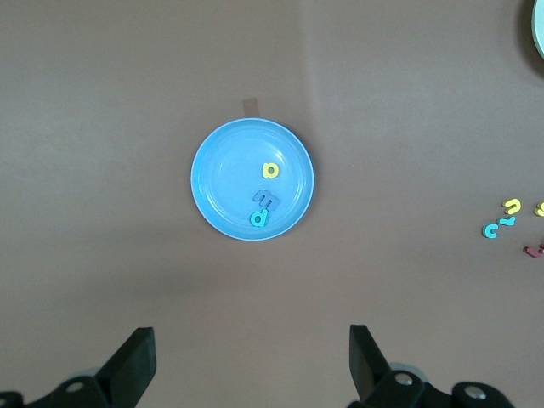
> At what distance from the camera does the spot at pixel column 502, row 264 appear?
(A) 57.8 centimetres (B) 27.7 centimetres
(A) 57.8 centimetres
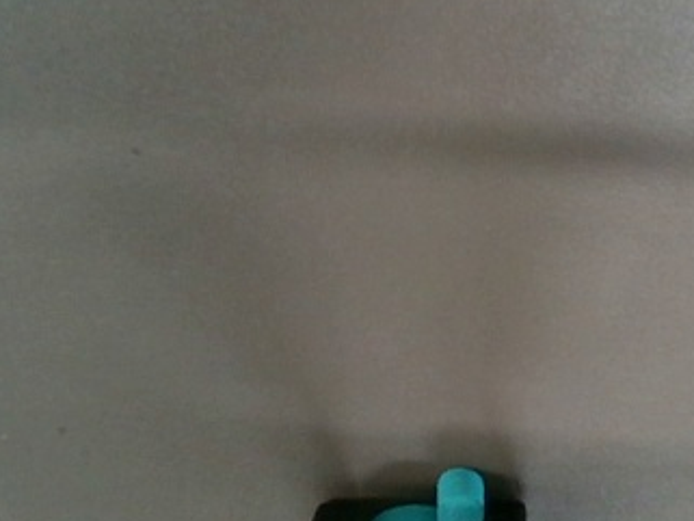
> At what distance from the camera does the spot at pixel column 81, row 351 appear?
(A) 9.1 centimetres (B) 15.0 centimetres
(B) 15.0 centimetres
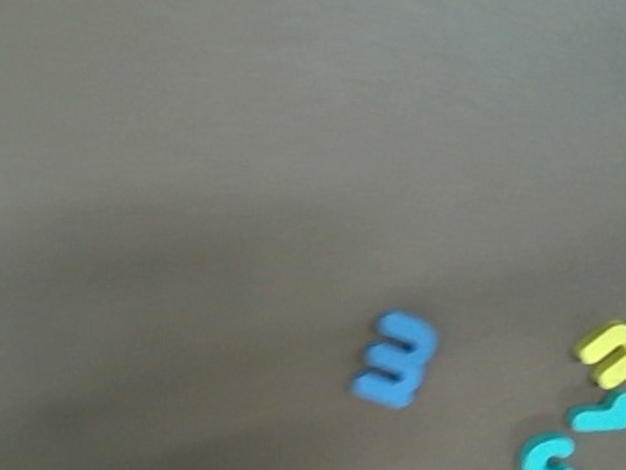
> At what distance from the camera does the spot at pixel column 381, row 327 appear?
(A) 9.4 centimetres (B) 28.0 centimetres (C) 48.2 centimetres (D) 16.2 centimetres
(B) 28.0 centimetres
